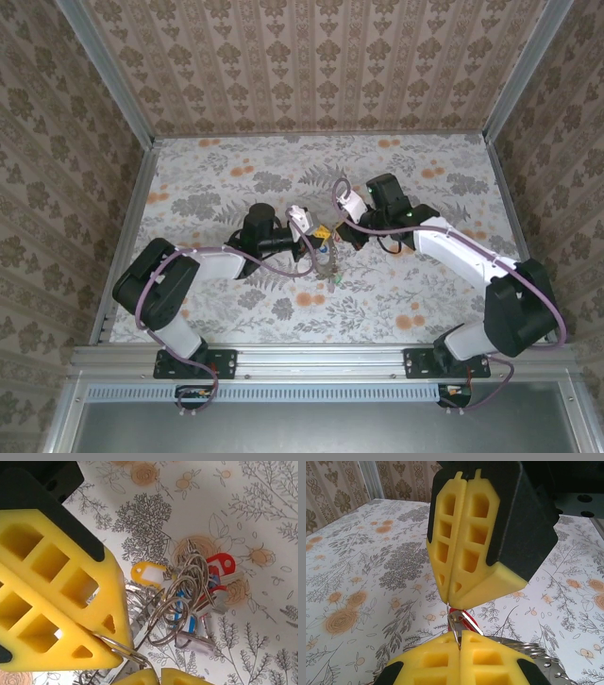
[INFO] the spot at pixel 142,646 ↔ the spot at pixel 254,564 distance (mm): 116
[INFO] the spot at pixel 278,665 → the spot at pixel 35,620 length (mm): 187
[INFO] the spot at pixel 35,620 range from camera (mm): 92
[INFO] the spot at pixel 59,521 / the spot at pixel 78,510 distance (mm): 217
